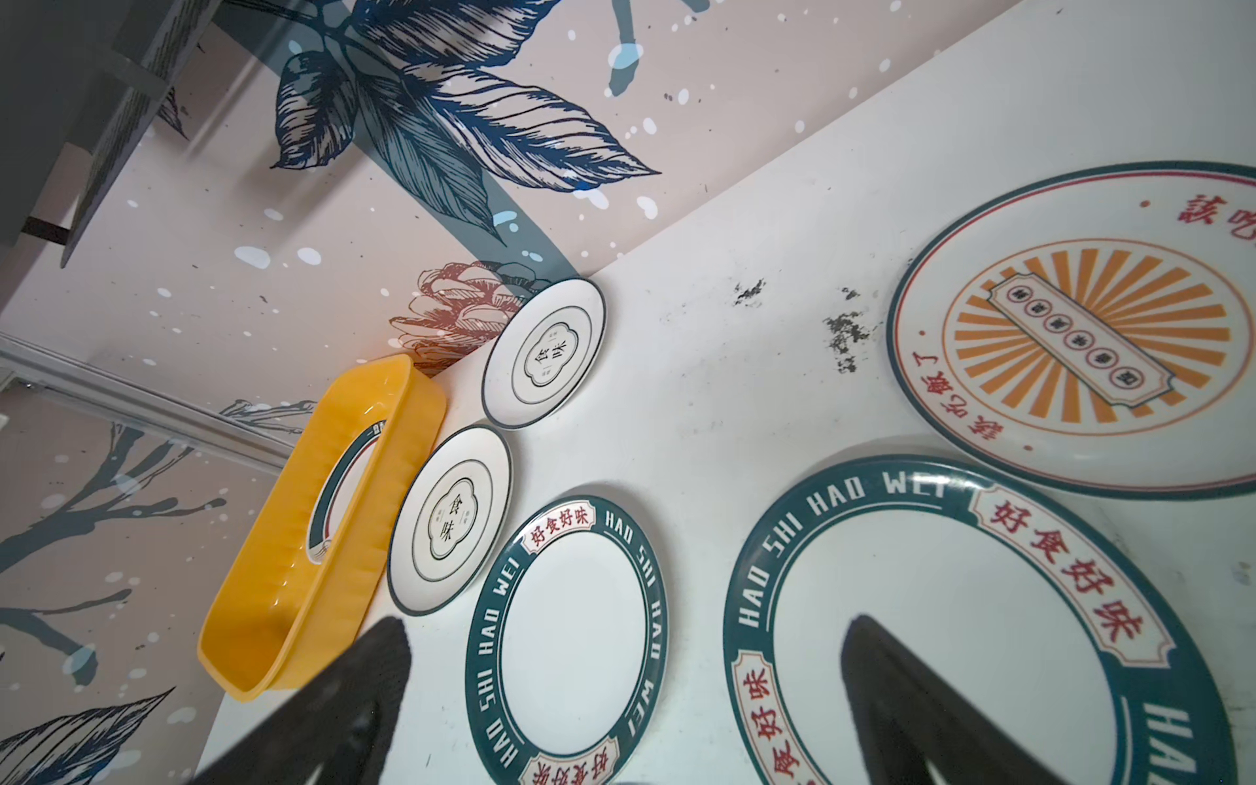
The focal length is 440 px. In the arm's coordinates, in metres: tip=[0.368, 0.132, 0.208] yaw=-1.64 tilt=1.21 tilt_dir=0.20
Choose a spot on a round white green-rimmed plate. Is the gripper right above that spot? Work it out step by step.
Round white green-rimmed plate: pixel (1070, 331)
Where the gripper would land: (839, 696)
Offset right in the image ≈ 0.160 m
Offset up in the image ≈ 0.142 m
Image right, in the arm's axes = (cos(yaw), sin(yaw)) = (cos(-1.64), sin(-1.64)) = (-0.069, -0.998)
Image up, in the arm's axes = (-sin(yaw), cos(yaw)) = (0.998, -0.069)
Move = offset right × image right + offset up × image up = 0.160 × (-0.069, -0.998) + 0.142 × (0.998, -0.069) = (0.131, -0.169) m
Goal = tip + move = (0.368, 0.132) + (0.131, -0.169) = (0.499, -0.037) m
Distance to move = √(0.131² + (-0.169)²) = 0.214 m
Lined up (within 0.02 m)? 0.214 ≥ 0.02, so no
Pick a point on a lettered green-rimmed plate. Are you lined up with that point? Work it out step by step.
Lettered green-rimmed plate: pixel (922, 543)
Where the gripper would land: (839, 696)
Offset right in the image ≈ 0.059 m
Offset up in the image ≈ 0.058 m
Image right, in the arm's axes = (cos(yaw), sin(yaw)) = (cos(-1.64), sin(-1.64)) = (-0.069, -0.998)
Image up, in the arm's axes = (-sin(yaw), cos(yaw)) = (0.998, -0.069)
Move = offset right × image right + offset up × image up = 0.059 × (-0.069, -0.998) + 0.058 × (0.998, -0.069) = (0.054, -0.063) m
Goal = tip + move = (0.368, 0.132) + (0.054, -0.063) = (0.422, 0.069) m
Distance to move = √(0.054² + (-0.063)²) = 0.083 m
Lined up (within 0.02 m)? 0.083 ≥ 0.02, so no
